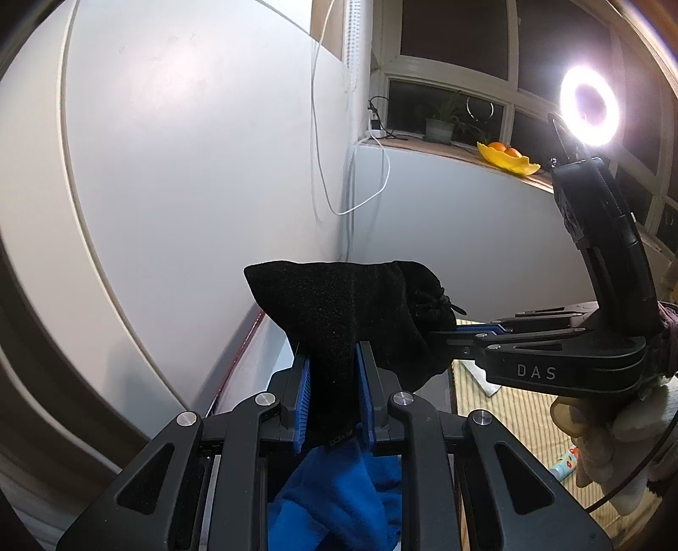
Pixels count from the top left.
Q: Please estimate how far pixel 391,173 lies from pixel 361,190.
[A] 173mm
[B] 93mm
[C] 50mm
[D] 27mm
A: [B]
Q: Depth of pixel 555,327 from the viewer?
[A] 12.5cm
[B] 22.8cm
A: [A]
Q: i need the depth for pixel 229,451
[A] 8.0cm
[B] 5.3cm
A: [B]
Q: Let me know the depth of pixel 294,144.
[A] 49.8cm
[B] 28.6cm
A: [B]
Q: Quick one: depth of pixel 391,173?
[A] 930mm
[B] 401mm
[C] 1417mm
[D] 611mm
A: [D]
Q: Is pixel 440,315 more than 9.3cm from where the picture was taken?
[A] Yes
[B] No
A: [A]
